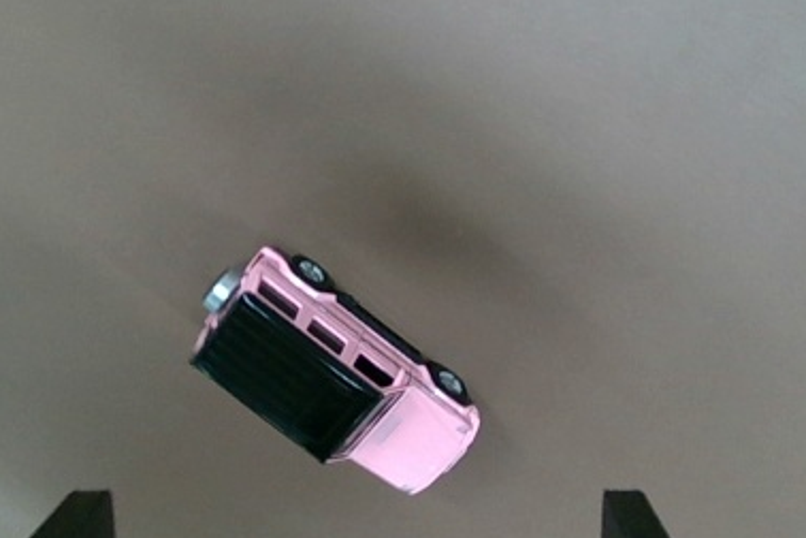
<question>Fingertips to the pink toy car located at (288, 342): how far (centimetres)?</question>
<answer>about 17.4 centimetres</answer>
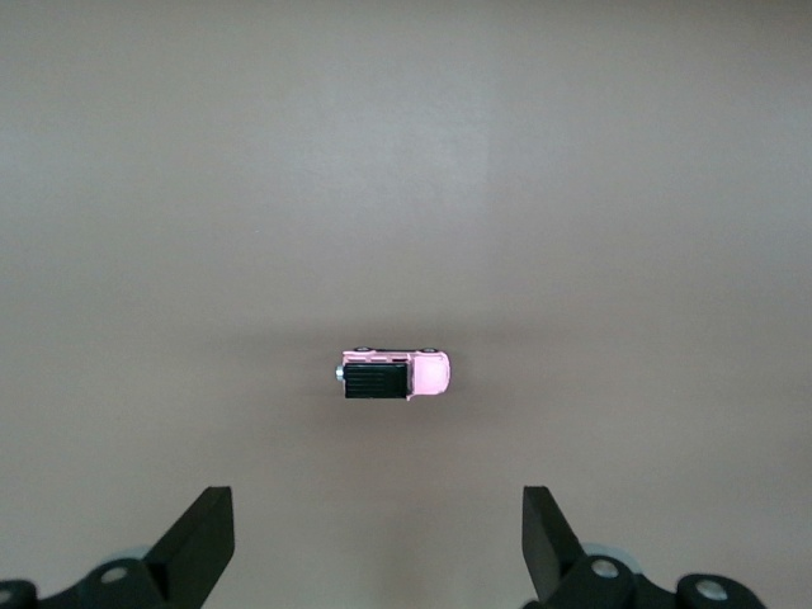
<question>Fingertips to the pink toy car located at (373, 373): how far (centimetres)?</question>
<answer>about 39.4 centimetres</answer>
